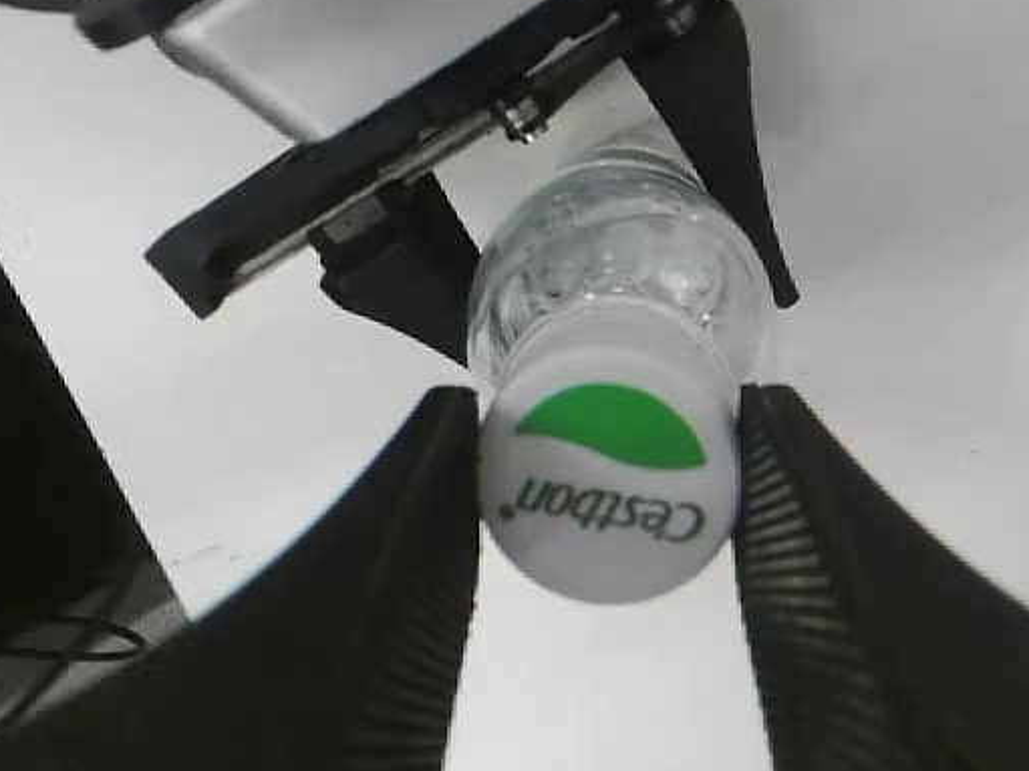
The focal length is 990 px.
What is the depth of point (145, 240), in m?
0.295
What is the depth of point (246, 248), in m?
0.208
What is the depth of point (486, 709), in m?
0.315
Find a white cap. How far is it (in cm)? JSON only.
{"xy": [609, 441], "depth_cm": 10.9}
